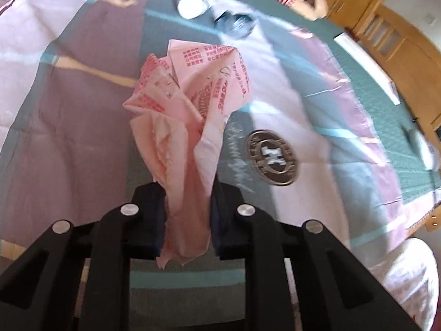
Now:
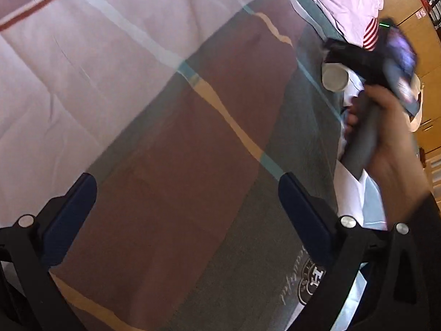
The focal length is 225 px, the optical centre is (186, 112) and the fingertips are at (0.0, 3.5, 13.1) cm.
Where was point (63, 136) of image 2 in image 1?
out of view
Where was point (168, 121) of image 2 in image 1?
[44, 93]
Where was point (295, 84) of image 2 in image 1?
[149, 27]
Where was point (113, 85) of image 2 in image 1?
[2, 92]
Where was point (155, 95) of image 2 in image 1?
[32, 83]
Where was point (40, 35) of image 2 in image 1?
out of view
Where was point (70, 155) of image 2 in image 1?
out of view
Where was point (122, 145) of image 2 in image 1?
[20, 122]
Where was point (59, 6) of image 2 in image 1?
out of view
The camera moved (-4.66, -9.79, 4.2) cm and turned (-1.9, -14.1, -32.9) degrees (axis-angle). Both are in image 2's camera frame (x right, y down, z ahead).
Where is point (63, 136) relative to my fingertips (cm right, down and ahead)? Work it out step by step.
In image 1: out of view, so can't triangulate
Depth by eye ≈ 14.4 cm
Right of the camera ≈ -8.9 cm
Down from the camera ≈ 1.7 cm
Offset = (right, down, depth) - fingertips = (-8.9, 1.7, 14.4) - (0.0, 3.5, 13.1) = (-8.9, -1.8, 1.3) cm
Between the fingers? no
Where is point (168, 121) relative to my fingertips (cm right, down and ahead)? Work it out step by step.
In image 1: (44, 93)
Lens distortion: too large to triangulate
Depth by eye ≈ 18.6 cm
Right of the camera = (x - centre x) * depth / focal length = (168 - 186) * 18.6 / 225 = -1.5 cm
Down from the camera = (y - centre y) * depth / focal length = (121 - 112) * 18.6 / 225 = 0.7 cm
Offset = (right, down, depth) - fingertips = (-1.5, 0.7, 18.6) - (0.0, 3.5, 13.1) = (-1.5, -2.8, 5.5) cm
Between the fingers? no
